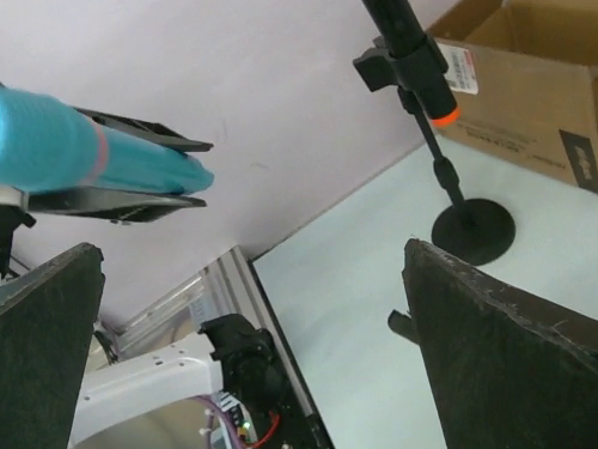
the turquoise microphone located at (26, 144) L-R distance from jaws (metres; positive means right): -0.093
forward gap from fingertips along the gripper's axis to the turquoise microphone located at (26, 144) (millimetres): 66
